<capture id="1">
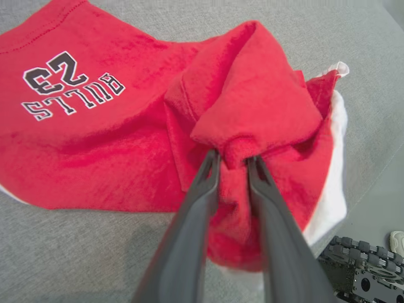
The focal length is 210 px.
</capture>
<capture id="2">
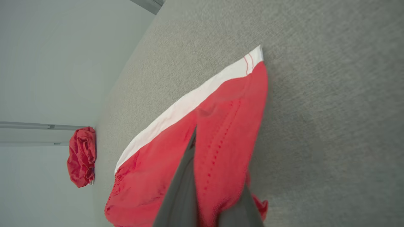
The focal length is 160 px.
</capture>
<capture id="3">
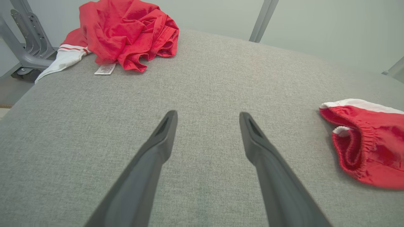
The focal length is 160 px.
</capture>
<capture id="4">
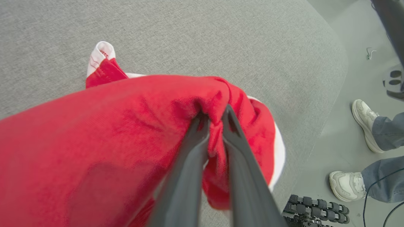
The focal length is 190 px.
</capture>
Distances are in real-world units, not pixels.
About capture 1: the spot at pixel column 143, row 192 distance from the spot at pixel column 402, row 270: 506 millimeters.
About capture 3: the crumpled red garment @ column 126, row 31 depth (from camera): 273 millimeters.
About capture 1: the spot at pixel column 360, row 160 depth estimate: 222 millimeters.
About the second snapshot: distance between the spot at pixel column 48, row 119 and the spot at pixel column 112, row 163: 841 millimeters.
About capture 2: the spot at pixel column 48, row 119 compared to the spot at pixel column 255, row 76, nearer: The spot at pixel column 255, row 76.
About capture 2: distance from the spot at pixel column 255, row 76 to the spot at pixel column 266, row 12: 64 millimeters.
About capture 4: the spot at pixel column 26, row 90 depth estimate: 149 millimeters.
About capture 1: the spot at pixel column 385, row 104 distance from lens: 257 millimeters.
